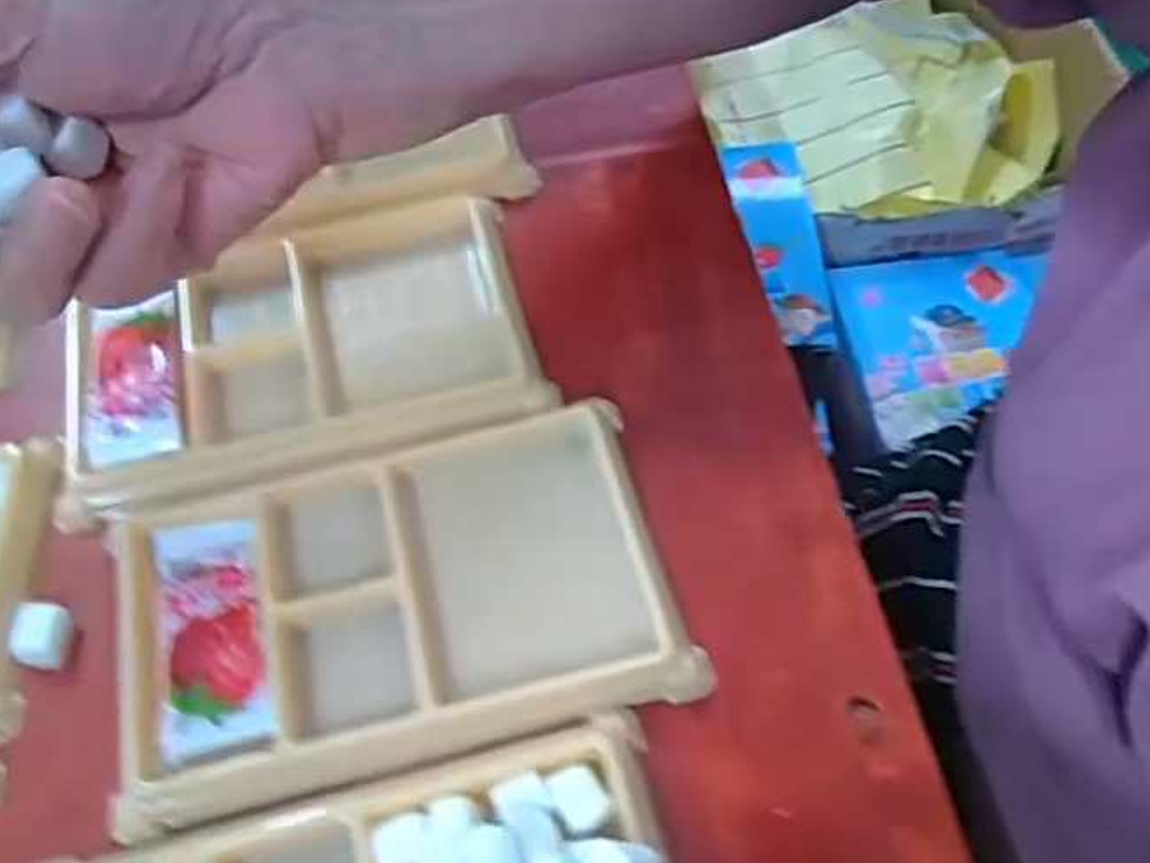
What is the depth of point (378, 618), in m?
0.241
